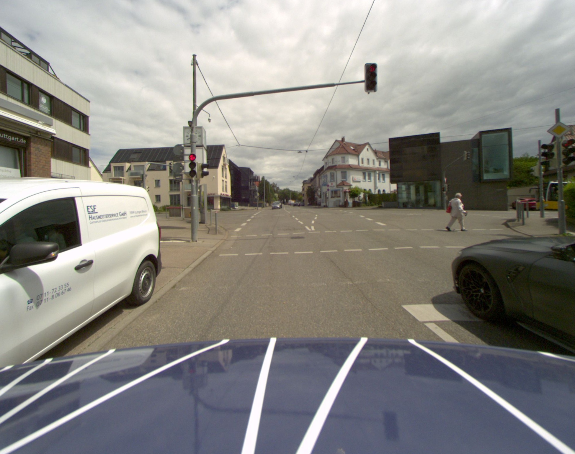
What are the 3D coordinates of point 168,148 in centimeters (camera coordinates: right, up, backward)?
(-2373, 1563, -5126)

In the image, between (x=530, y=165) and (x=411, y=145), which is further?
(x=530, y=165)

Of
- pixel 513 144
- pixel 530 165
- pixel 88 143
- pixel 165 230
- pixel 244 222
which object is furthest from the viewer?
pixel 530 165

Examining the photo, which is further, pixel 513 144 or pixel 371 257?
pixel 513 144

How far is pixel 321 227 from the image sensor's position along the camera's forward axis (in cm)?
1426

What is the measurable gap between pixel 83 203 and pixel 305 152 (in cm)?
2929

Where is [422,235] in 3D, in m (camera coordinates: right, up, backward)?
(5.43, -0.31, -11.21)

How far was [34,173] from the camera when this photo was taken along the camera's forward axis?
8.11m

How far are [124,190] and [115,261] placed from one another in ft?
169

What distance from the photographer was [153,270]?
13.8 ft

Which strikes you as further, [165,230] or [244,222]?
[244,222]

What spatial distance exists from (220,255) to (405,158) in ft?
114

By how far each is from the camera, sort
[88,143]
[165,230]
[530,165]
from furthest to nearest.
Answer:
[530,165] > [88,143] > [165,230]

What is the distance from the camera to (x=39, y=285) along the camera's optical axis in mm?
2086

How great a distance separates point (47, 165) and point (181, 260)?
613 centimetres

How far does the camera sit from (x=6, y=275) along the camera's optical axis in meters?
1.89

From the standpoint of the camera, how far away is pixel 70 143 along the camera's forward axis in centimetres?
2018

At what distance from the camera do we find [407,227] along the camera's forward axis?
46.4 feet

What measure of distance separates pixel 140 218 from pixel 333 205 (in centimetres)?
4952

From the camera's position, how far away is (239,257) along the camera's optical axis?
796 cm

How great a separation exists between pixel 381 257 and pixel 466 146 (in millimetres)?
35072

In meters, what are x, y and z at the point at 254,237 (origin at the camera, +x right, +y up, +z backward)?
(-1.47, -0.42, -11.94)

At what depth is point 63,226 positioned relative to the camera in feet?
8.77
